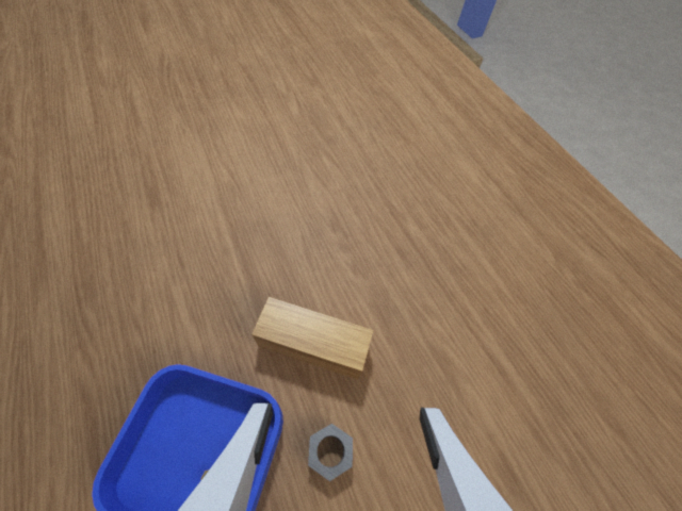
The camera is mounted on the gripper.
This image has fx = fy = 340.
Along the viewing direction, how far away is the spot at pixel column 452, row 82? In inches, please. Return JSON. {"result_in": 20.6}
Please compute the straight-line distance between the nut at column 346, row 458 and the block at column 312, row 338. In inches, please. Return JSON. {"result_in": 3.5}
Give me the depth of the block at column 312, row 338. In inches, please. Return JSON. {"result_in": 10.8}
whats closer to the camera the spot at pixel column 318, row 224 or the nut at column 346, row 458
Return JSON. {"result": "nut at column 346, row 458"}
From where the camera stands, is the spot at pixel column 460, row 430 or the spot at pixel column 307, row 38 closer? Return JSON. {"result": "spot at pixel column 460, row 430"}
